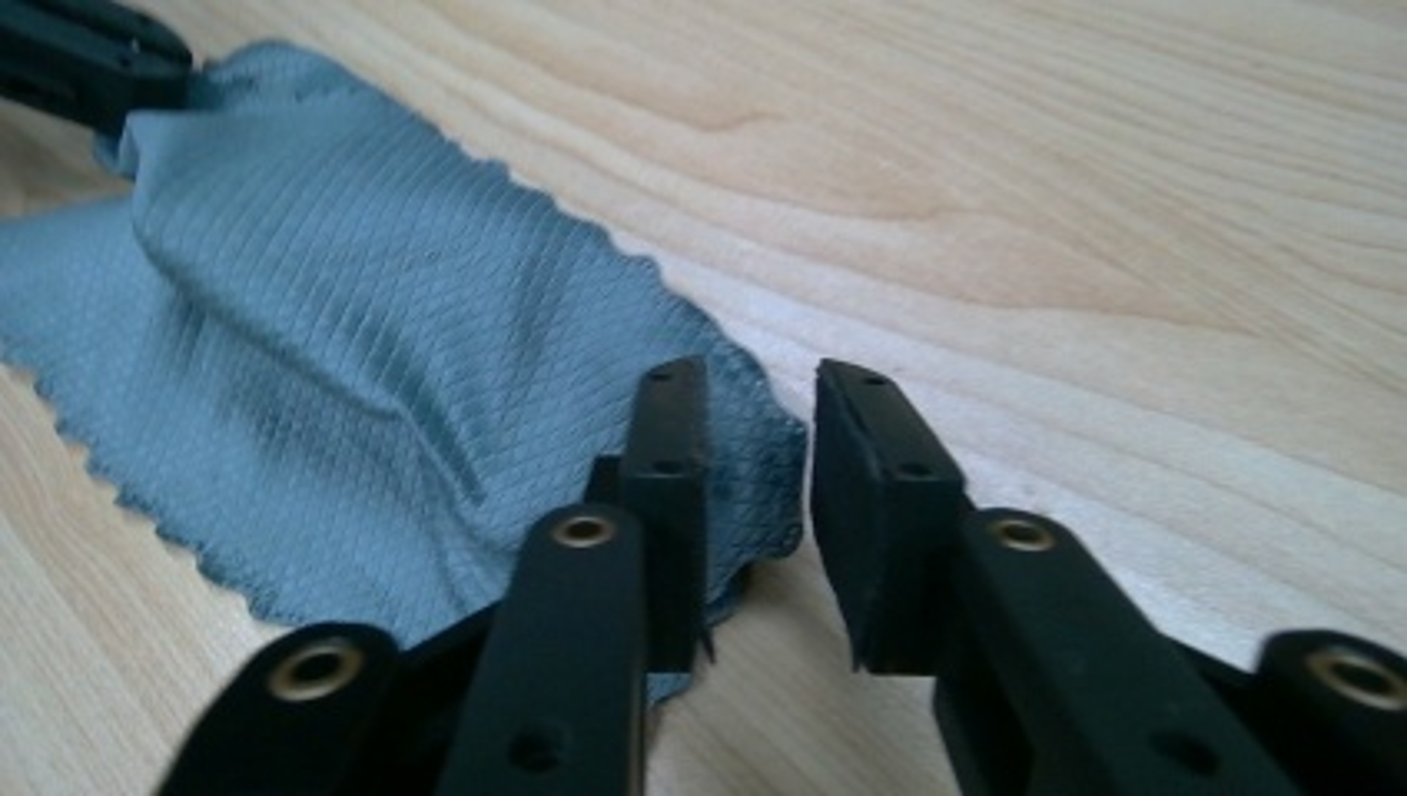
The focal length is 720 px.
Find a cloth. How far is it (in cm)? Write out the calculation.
Position in the image: (340, 339)
Endpoints: (228, 585), (553, 204)
Span in the image = sqrt((553 - 228)^2 + (585 - 204)^2) = 501 px
True span ≈ 9.7 cm
Distance from the camera = focal length * true span / span in the image = 720 * 9.7 / 501 = 13.9 cm
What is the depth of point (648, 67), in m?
0.187
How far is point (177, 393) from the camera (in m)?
0.153
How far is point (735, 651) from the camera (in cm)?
12.0
